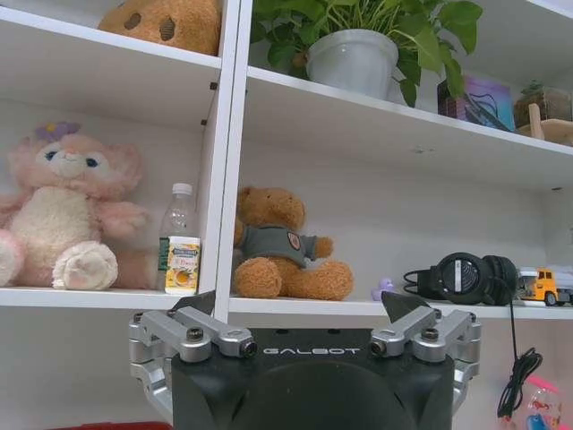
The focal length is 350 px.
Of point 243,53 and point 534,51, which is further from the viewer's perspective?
point 534,51

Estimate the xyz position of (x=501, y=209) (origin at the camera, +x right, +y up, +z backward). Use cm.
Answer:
(62.0, 2.1, -99.0)

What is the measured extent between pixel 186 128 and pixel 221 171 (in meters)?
0.276

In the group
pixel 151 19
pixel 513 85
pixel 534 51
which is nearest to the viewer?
pixel 151 19

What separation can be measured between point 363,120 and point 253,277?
35.7 cm

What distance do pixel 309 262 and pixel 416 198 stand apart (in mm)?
346

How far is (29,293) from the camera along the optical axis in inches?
15.56

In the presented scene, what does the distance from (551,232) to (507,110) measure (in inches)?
17.27

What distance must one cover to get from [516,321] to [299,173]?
716mm

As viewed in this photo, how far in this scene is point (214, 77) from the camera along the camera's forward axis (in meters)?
0.540

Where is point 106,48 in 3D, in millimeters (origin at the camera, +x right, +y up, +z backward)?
(-242, 230, -479)

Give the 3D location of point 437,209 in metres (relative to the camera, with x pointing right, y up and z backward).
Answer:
(0.401, 0.019, -0.912)

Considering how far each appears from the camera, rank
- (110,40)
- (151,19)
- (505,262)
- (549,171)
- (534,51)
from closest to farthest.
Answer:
1. (110,40)
2. (151,19)
3. (505,262)
4. (549,171)
5. (534,51)

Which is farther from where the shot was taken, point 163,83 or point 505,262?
point 505,262

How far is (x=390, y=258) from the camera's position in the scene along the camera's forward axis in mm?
844

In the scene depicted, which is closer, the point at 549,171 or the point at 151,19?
the point at 151,19

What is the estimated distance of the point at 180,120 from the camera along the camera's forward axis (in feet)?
2.243

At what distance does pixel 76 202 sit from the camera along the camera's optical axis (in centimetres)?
52.9

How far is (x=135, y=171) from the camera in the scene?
2.034ft

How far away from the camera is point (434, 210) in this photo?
909 millimetres

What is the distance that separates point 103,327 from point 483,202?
0.972 meters

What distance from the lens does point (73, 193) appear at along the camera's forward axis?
1.748ft

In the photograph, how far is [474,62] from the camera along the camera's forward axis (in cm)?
100.8
